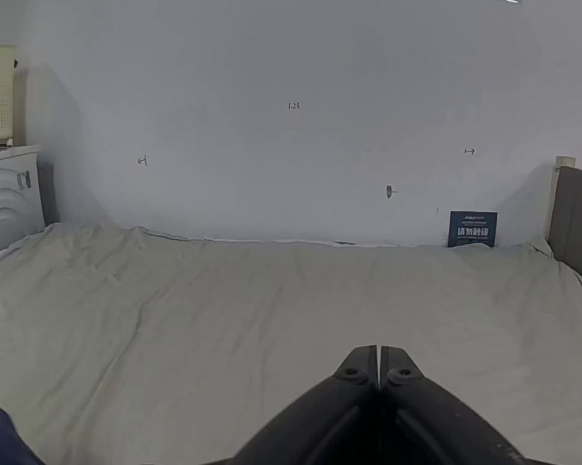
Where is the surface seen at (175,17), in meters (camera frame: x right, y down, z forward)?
(-0.502, -0.797, 1.134)

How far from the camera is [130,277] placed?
91.0cm

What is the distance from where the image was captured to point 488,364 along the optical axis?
0.49 meters

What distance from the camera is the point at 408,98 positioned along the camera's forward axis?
3.366 ft

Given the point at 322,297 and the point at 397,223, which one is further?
the point at 397,223

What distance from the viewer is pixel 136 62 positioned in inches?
48.32

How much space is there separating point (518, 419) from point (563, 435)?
0.07 metres

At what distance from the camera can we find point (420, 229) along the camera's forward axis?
114.6 cm

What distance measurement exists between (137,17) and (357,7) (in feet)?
2.96

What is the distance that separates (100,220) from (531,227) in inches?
72.03

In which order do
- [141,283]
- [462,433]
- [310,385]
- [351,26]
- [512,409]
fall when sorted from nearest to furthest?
[462,433], [512,409], [310,385], [141,283], [351,26]

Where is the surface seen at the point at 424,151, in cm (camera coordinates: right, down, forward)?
(44.2, -27.3, 106.4)

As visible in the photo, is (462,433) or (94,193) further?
(94,193)

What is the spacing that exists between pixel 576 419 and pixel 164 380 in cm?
64.3

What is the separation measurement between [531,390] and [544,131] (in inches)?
37.59

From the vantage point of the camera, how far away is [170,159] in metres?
1.30

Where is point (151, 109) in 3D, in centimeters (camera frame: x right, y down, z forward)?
(-58.1, -46.2, 126.6)

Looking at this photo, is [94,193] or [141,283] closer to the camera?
[141,283]

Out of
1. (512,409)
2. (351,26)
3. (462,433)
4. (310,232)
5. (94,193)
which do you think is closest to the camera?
(462,433)

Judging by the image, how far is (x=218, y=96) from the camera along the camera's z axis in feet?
3.88

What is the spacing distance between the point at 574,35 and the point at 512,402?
1245mm

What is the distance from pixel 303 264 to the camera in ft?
3.27

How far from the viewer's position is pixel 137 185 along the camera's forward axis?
1377mm
